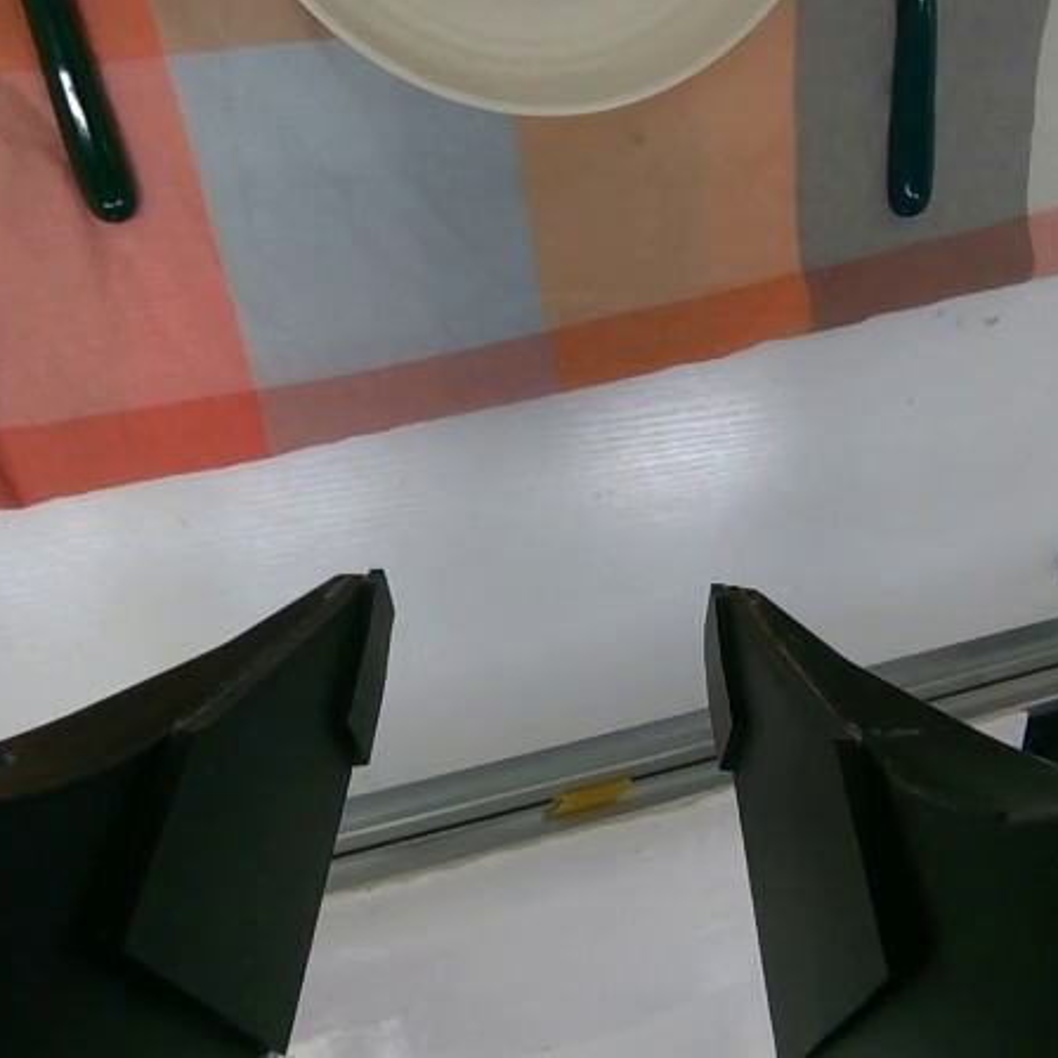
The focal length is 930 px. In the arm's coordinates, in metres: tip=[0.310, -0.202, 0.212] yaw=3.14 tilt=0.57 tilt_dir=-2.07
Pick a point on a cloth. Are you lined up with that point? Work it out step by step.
Cloth: pixel (360, 253)
Going straight down, the gripper lands at: (399, 345)
Error right in the picture ≈ -0.011 m
Error up in the picture ≈ 0.032 m
Picture right, in the arm's axes = (cos(yaw), sin(yaw)) = (cos(3.14), sin(3.14)) = (-1.000, 0.002)
Picture up, in the arm's axes = (-sin(yaw), cos(yaw)) = (-0.002, -1.000)
Move = error right · picture right + error up · picture up = -0.011 · (-1.000, 0.002) + 0.032 · (-0.002, -1.000) = (0.011, -0.032) m
Target = tip + move = (0.310, -0.202) + (0.011, -0.032) = (0.321, -0.234) m
Distance to move = √(0.011² + (-0.032)²) = 0.034 m
Lined up (within 0.02 m)? 0.034 ≥ 0.02, so no
